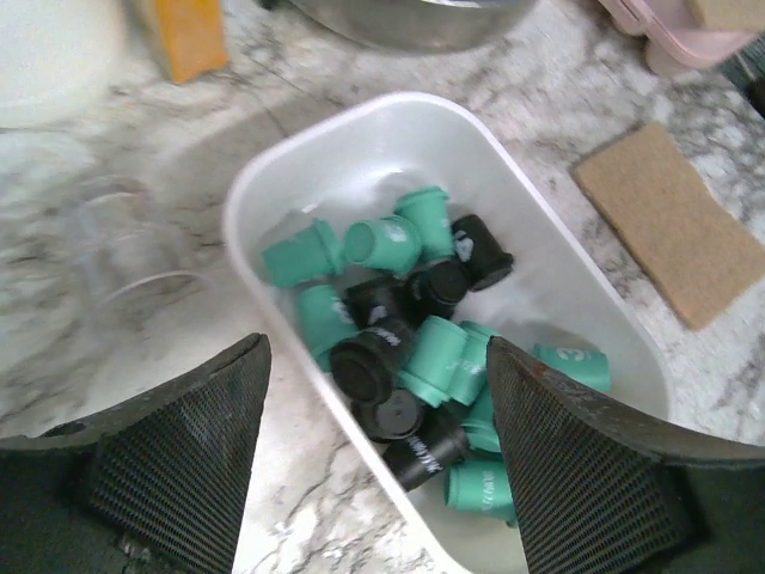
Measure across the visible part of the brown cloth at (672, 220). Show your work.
Actual size ≈ 14.8 cm
Edges: (611, 144), (735, 298)
Apparent size = √((735 - 611)² + (298 - 144)²) = 198 px
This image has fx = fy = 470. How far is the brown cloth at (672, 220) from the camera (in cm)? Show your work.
Distance = focal length · actual size / apparent size = 470 · 14.8 / 198 = 35.1 cm
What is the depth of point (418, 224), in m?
0.283
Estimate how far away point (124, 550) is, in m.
0.069
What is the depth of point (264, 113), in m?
0.315
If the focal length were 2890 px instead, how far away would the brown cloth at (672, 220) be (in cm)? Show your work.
Distance = focal length · actual size / apparent size = 2890 · 14.8 / 198 = 216.0 cm
